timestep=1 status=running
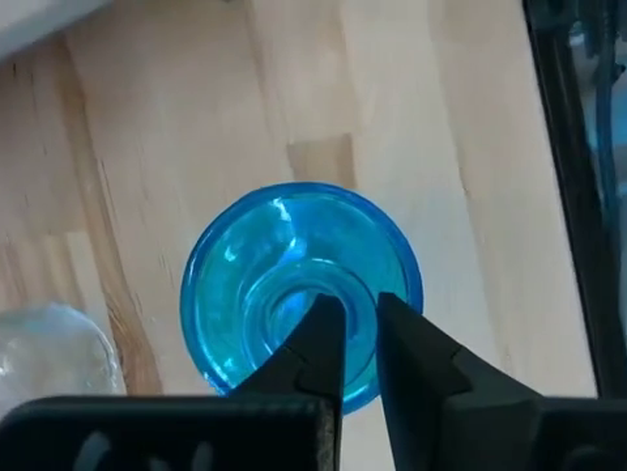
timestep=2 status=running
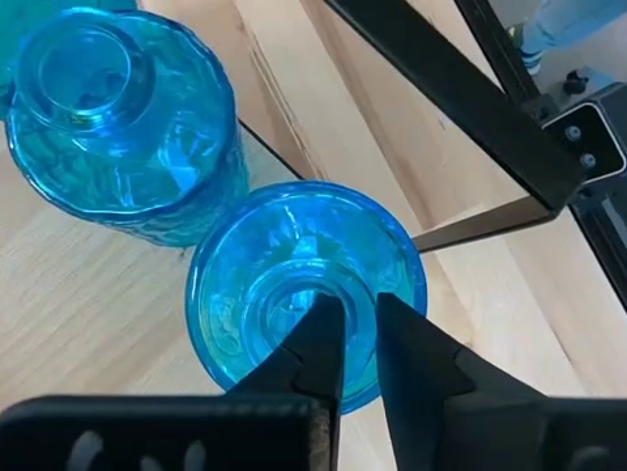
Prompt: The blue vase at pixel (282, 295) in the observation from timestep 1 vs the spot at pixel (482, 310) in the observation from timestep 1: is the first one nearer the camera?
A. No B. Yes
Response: B

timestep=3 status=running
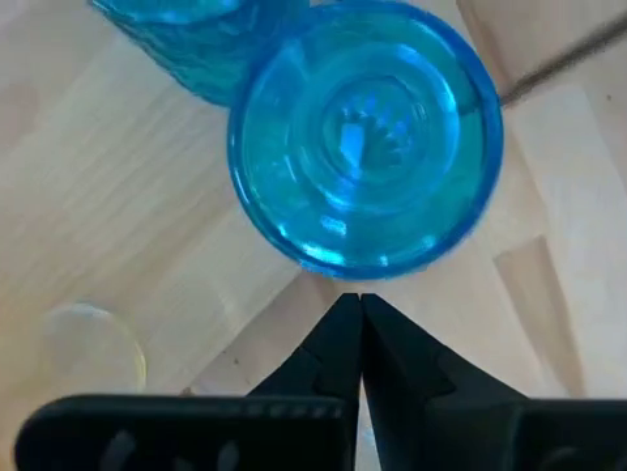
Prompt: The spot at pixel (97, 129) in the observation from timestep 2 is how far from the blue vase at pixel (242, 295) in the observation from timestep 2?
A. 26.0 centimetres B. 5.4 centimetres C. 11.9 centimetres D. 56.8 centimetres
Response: B

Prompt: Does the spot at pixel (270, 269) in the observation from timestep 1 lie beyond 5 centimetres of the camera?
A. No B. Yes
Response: B

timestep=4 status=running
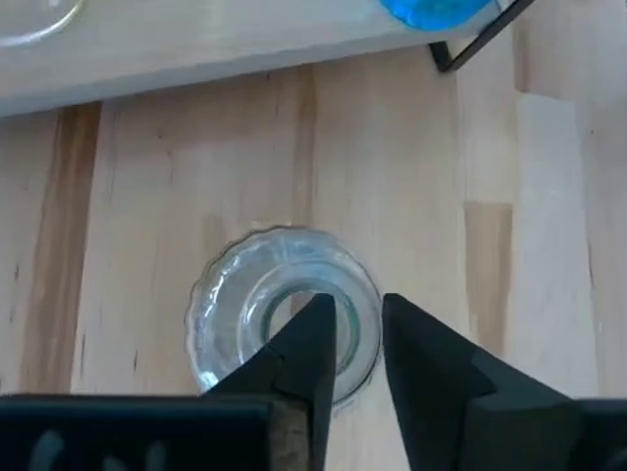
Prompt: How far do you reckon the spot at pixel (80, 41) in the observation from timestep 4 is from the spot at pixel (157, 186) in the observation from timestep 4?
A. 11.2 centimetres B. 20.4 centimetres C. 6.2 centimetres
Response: C

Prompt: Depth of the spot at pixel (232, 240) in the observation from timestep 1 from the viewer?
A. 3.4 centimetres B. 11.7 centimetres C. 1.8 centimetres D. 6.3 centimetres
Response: B

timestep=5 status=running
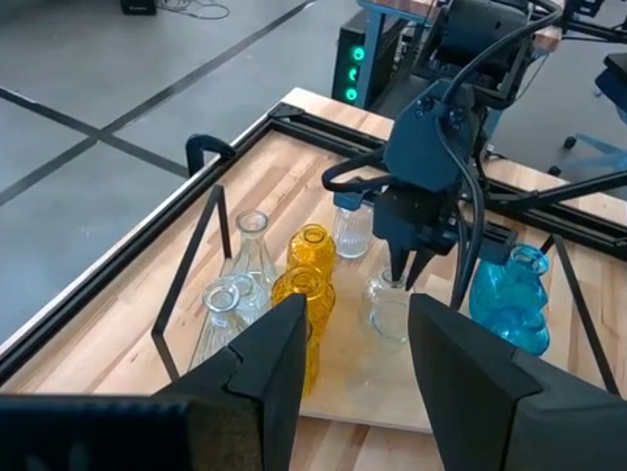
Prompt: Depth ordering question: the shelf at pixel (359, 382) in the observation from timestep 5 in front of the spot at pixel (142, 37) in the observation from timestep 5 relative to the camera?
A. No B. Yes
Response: B

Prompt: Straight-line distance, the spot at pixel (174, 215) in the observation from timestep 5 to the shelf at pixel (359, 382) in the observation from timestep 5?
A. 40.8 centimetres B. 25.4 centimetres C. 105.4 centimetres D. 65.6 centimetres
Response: A

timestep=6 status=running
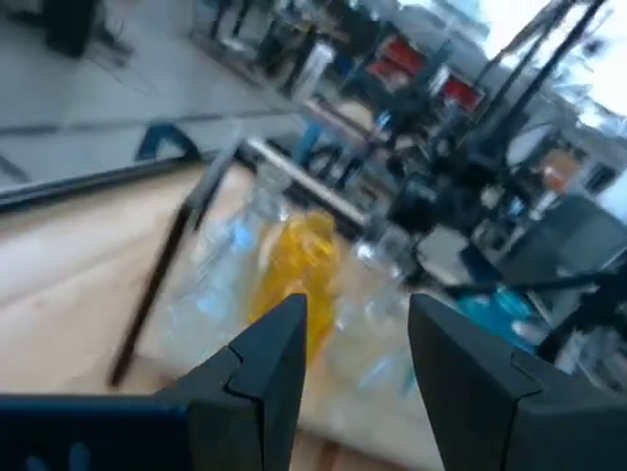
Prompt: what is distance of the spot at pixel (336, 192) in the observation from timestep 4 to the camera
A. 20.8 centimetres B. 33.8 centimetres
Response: A

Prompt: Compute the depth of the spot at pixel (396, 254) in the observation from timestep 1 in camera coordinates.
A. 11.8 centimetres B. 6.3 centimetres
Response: A

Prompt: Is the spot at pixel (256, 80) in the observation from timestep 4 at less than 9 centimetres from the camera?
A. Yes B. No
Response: B

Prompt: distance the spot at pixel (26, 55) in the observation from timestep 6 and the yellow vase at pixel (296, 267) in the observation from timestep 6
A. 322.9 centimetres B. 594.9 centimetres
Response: A

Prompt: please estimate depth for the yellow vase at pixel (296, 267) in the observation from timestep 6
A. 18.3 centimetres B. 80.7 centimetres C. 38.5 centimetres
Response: C

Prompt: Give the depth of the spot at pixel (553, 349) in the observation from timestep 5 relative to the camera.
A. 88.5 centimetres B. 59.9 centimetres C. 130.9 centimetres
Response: B

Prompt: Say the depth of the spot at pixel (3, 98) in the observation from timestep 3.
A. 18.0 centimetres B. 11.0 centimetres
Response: A

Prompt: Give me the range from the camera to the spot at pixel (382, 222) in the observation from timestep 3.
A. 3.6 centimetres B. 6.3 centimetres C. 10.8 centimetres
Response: C

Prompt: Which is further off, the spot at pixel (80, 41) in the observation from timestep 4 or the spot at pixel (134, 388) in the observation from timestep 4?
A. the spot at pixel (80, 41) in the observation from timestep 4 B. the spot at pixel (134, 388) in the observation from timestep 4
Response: B

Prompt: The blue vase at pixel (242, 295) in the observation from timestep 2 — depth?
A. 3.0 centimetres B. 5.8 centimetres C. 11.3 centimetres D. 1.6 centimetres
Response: C

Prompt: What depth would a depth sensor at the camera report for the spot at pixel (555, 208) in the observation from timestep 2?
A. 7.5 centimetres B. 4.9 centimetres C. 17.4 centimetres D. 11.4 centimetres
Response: A

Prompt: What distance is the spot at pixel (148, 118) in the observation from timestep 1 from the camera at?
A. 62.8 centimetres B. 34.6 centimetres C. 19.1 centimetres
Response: C

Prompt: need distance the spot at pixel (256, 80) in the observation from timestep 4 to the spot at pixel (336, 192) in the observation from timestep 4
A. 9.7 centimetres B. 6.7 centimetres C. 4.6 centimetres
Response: B

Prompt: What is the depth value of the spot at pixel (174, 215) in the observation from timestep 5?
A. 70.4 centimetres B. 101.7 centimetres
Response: A

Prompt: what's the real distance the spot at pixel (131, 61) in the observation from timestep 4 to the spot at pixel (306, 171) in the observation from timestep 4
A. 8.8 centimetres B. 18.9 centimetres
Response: A

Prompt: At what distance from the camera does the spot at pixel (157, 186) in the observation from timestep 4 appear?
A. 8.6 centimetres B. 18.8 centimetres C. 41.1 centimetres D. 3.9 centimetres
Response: B

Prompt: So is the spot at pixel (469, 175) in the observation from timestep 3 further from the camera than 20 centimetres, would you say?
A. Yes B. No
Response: B

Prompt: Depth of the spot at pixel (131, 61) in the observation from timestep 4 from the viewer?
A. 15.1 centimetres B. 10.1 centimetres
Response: A

